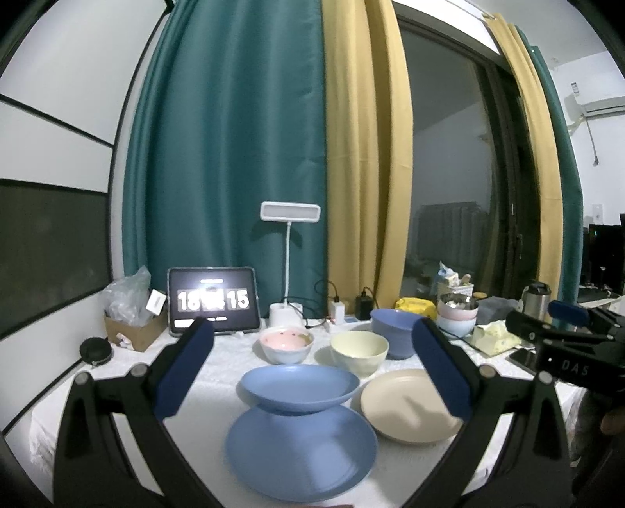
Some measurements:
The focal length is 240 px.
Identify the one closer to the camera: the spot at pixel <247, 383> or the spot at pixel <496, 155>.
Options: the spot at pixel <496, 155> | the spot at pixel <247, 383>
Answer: the spot at pixel <247, 383>
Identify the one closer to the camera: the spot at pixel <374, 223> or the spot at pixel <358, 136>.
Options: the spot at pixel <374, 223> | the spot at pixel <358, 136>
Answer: the spot at pixel <358, 136>
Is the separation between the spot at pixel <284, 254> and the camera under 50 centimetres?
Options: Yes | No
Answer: No
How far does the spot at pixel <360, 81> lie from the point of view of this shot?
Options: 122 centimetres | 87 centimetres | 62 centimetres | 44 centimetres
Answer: 62 centimetres
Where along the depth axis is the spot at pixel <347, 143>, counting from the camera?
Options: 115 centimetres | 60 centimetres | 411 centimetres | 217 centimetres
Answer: 60 centimetres
